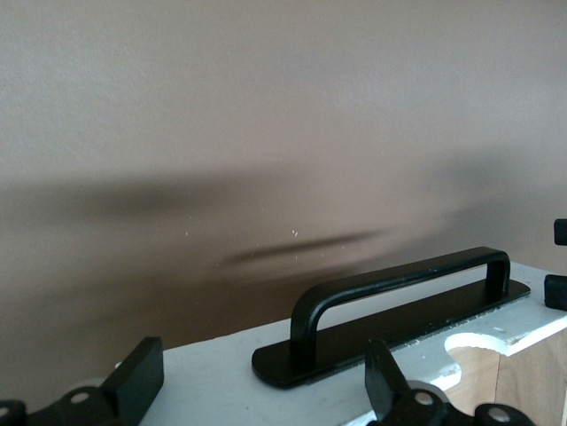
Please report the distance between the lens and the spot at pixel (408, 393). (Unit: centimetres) Roughly 10.6 centimetres from the viewpoint.
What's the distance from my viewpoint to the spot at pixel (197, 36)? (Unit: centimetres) It's about 24.6 centimetres away.
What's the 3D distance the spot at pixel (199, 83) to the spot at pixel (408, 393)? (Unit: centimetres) Approximately 23.6 centimetres.
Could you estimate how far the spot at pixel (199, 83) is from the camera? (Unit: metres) 0.253 metres from the camera.
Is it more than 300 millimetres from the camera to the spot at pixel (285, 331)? No.
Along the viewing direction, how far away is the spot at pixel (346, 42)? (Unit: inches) It's 12.2 inches away.
